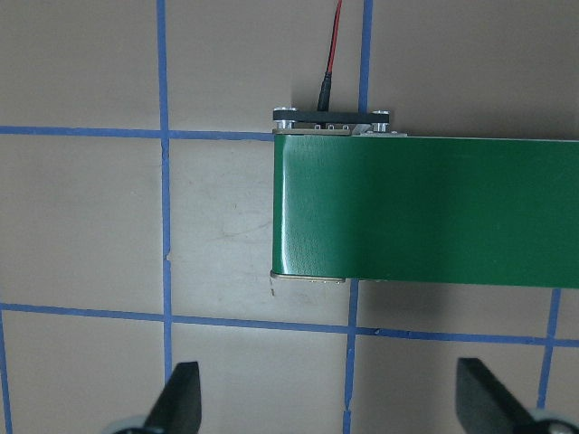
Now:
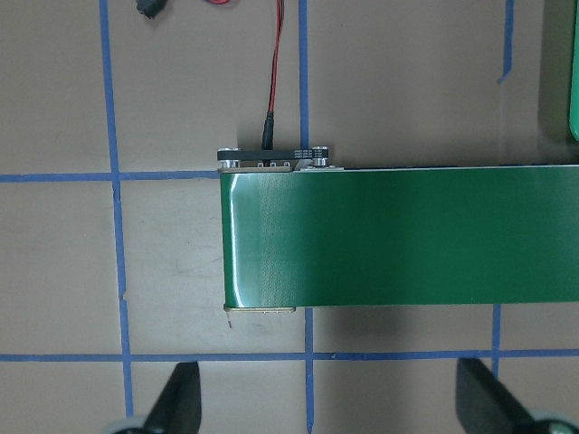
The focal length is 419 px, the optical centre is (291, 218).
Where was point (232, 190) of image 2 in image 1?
[285, 152]
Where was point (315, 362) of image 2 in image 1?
[357, 336]
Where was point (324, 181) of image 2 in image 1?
[381, 147]
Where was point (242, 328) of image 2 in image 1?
[284, 297]
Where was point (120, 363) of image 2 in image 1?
[161, 323]
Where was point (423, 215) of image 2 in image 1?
[490, 189]
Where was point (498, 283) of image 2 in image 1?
[565, 266]
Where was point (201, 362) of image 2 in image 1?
[241, 329]
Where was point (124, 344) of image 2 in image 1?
[166, 305]
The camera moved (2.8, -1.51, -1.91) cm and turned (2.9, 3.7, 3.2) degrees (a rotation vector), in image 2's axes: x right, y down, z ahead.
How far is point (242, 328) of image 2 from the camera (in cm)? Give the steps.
Same point in image 1: (284, 297)
Lens distortion: small
Corrected for the turn = (284, 297) rotated by (-2.9, -3.7, -3.2) degrees = (262, 320)
Parallax in x = 262 - 242 = 20 px
Pixels from centre = 262 - 291 = -29 px
Depth = (focal length * move right - pixels from centre * move ahead) / parallax = (419 * 2.8 - (-29) * (-1.91)) / 20 = (1173.2 - 55.39) / 20 = 1117.81 / 20 = 55.9 cm
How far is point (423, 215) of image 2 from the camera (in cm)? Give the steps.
Same point in image 1: (490, 189)
Lens distortion: small
Corrected for the turn = (490, 189) rotated by (-2.9, -3.7, -3.2) degrees = (456, 201)
Parallax in x = 456 - 423 = 33 px
Pixels from centre = 456 - 291 = 165 px
Depth = (focal length * move right - pixels from centre * move ahead) / parallax = (419 * 2.8 - 165 * (-1.91)) / 33 = (1173.2 - (-315.15)) / 33 = 1488.35 / 33 = 45.1 cm
